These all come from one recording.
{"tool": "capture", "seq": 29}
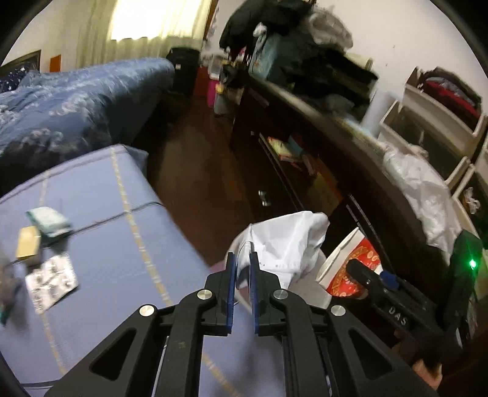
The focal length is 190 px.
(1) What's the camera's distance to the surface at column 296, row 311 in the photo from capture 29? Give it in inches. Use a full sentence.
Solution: From the lens, the surface at column 296, row 311 in the photo from capture 29 is about 2.6 inches away.
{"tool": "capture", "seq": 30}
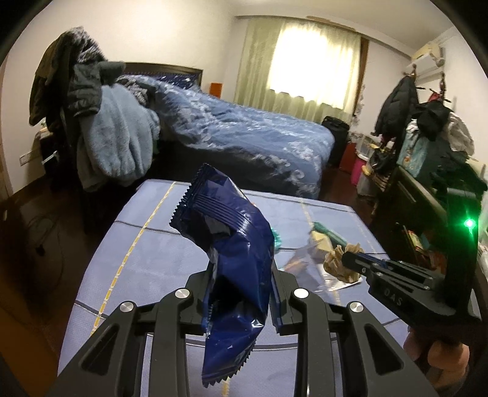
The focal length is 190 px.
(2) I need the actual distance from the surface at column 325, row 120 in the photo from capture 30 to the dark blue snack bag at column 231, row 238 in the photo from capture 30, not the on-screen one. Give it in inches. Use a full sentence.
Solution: The 3D distance between the surface at column 325, row 120 in the photo from capture 30 and the dark blue snack bag at column 231, row 238 in the photo from capture 30 comes to 115.3 inches.
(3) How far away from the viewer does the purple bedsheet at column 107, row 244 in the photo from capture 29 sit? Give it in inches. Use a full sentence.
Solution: Seen from the camera, the purple bedsheet at column 107, row 244 in the photo from capture 29 lies at a depth of 7.0 inches.
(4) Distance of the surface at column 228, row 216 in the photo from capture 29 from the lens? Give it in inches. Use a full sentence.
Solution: The z-distance from the camera to the surface at column 228, row 216 in the photo from capture 29 is 37.3 inches.
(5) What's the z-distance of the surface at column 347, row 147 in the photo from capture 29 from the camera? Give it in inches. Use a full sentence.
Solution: The depth of the surface at column 347, row 147 in the photo from capture 29 is 14.8 inches.
